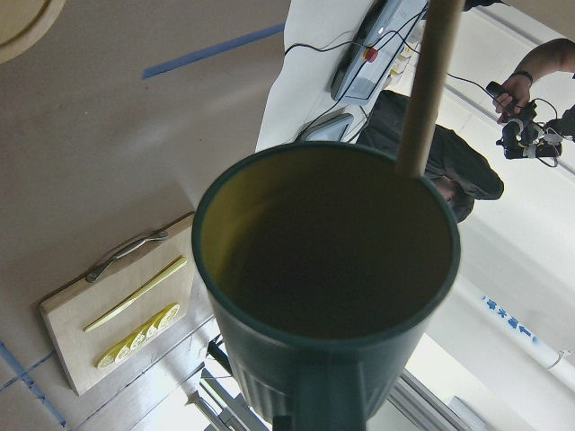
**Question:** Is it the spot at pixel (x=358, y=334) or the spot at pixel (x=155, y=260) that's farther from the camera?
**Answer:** spot at pixel (x=155, y=260)

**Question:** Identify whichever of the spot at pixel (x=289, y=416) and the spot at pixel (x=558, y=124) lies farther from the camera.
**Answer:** spot at pixel (x=558, y=124)

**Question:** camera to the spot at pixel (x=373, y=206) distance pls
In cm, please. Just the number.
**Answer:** 15.2

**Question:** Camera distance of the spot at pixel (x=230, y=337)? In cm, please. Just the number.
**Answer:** 11.5

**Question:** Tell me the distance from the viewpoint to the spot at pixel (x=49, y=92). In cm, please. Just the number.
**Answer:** 31.5

